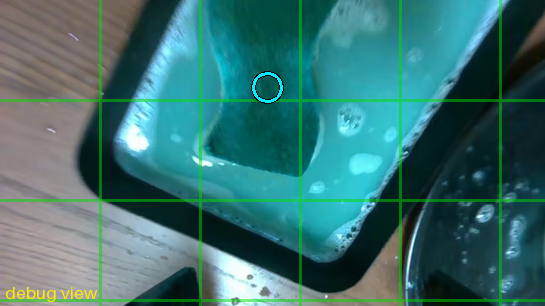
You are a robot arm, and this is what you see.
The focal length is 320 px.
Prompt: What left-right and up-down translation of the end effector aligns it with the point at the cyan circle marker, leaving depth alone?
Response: Left by 2.6 centimeters, then up by 3.7 centimeters

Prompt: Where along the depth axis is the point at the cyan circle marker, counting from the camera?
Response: Roughly 18.2 centimeters

